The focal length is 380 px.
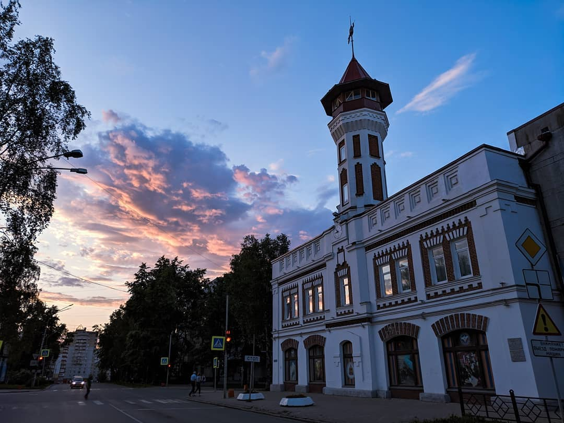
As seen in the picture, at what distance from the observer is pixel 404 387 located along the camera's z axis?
1928cm

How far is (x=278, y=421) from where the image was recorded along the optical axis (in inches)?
541

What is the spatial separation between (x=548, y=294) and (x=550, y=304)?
107 inches

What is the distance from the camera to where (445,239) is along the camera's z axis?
18250 mm

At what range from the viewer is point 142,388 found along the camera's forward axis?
43.6m

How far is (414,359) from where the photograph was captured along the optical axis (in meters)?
19.2

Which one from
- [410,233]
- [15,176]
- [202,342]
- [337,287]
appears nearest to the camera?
[15,176]

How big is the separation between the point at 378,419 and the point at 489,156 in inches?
470

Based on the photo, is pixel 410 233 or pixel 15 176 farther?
pixel 410 233

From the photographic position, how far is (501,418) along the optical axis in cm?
1045

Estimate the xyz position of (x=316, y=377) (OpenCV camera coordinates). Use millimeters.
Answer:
(2470, 11792, 26703)

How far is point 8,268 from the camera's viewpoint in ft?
54.5

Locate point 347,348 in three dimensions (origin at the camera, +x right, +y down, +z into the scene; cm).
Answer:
(416, 877, 2403)

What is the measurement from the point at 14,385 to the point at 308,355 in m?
44.7

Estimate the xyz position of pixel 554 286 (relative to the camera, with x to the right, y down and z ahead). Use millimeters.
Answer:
(11497, 3158, 15820)

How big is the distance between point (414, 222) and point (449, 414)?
9.63 meters

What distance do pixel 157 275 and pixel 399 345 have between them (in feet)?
142

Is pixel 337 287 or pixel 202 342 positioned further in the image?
pixel 202 342

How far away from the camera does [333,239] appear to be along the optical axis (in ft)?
88.1

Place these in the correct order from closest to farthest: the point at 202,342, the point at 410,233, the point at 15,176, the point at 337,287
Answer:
the point at 15,176
the point at 410,233
the point at 337,287
the point at 202,342

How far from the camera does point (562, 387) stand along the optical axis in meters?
14.0

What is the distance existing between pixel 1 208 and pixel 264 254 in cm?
2741

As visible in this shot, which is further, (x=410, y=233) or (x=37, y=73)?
(x=410, y=233)
